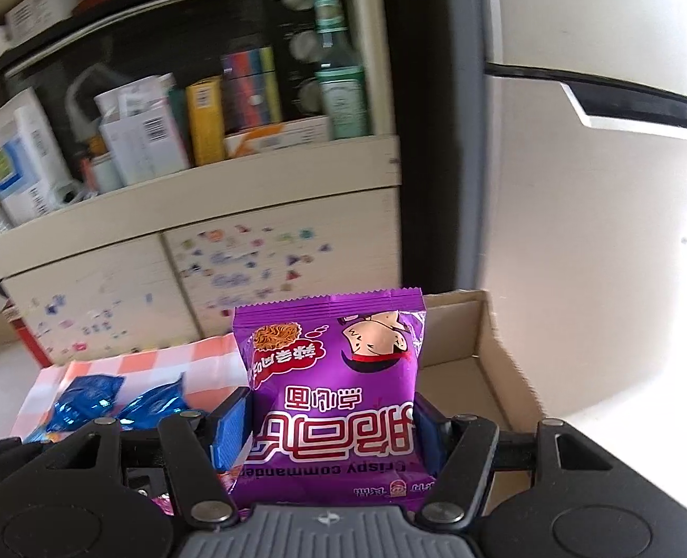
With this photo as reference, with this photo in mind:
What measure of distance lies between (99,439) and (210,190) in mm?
354

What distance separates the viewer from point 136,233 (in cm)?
39.5

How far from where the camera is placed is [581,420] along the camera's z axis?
1.936 feet

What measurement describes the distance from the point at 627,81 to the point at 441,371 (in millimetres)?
353

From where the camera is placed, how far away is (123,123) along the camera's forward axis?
12.74 inches

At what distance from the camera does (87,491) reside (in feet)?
0.166

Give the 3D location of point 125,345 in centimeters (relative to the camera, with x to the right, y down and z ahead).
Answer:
(-30.0, 8.8, 47.5)

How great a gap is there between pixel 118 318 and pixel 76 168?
0.685 feet

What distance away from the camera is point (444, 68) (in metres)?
0.394

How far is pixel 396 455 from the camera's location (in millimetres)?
106

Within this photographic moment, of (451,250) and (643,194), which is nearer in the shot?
(643,194)

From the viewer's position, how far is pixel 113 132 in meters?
0.328

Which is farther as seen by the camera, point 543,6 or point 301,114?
point 301,114

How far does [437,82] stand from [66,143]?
47.1cm

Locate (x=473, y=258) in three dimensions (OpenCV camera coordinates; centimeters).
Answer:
(15.6, -2.6, 45.6)

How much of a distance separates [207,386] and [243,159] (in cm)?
24.6

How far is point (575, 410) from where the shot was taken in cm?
59.0

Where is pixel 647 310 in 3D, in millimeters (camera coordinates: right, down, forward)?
(468, 37, 468)

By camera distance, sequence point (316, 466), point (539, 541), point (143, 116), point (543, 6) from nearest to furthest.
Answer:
point (539, 541), point (316, 466), point (543, 6), point (143, 116)

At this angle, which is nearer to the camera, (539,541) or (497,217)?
(539,541)

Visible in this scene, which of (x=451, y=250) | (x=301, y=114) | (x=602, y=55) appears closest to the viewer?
(x=602, y=55)

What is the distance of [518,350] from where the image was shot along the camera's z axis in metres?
0.457

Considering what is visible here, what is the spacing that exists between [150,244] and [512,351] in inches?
17.86
